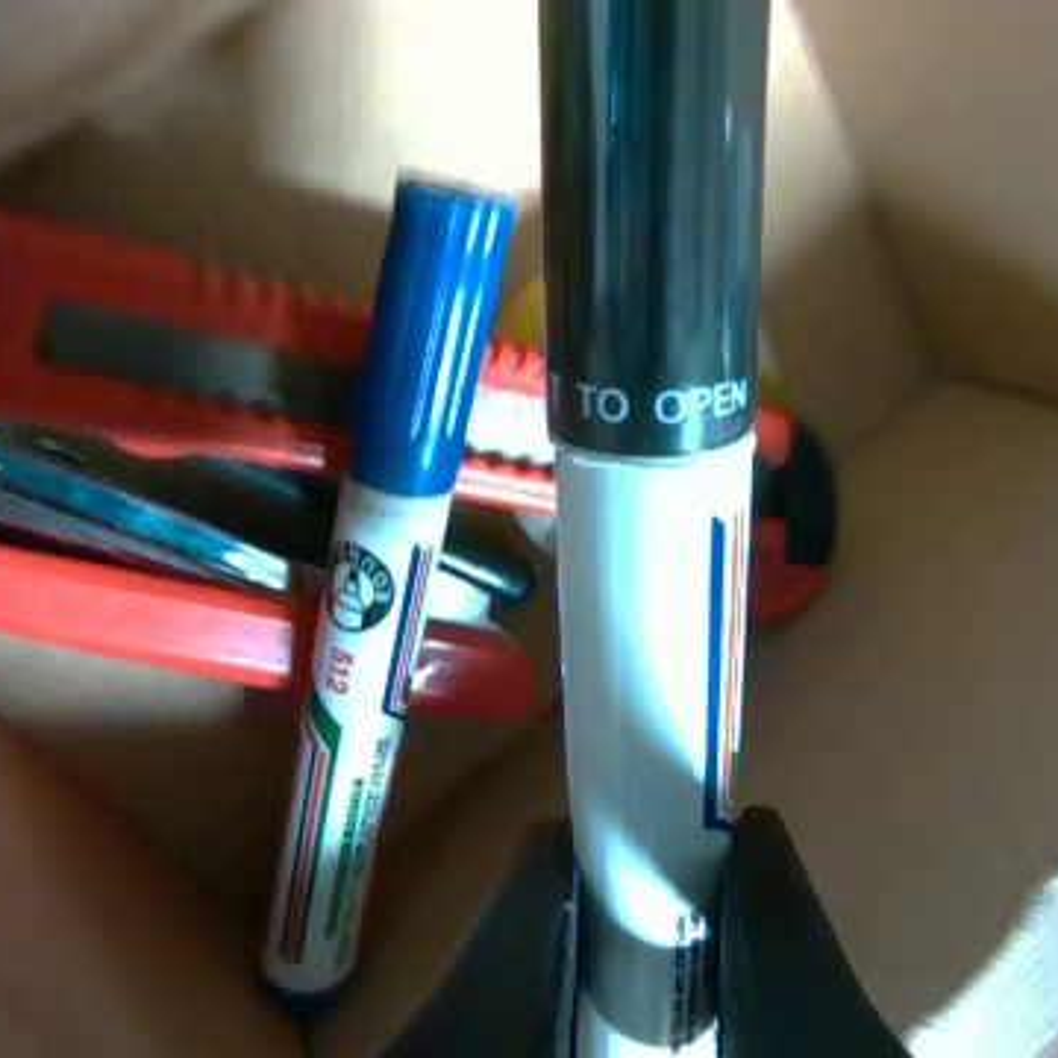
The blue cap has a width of 14 millimeters.
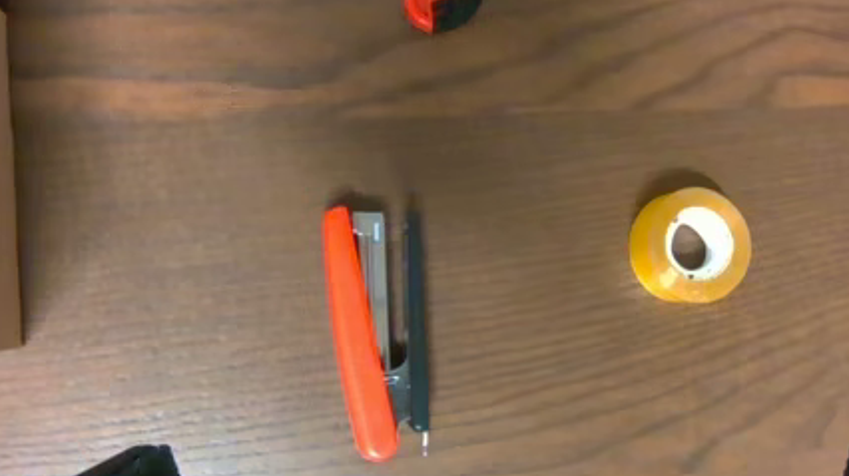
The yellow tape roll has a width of 58 millimeters.
